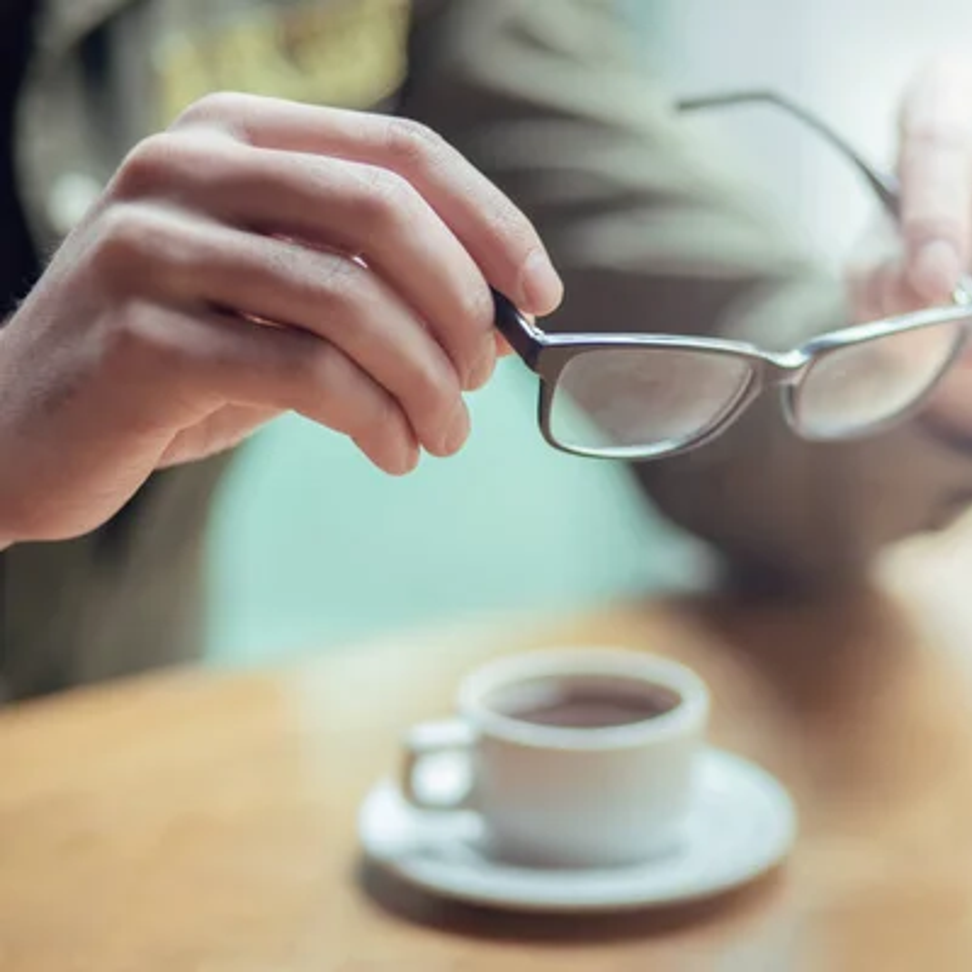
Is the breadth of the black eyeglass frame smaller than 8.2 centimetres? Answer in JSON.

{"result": false}

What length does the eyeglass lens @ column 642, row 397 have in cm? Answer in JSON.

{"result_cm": 5.6}

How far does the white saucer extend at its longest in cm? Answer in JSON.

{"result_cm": 13.3}

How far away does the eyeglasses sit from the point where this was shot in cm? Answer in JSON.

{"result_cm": 74.3}

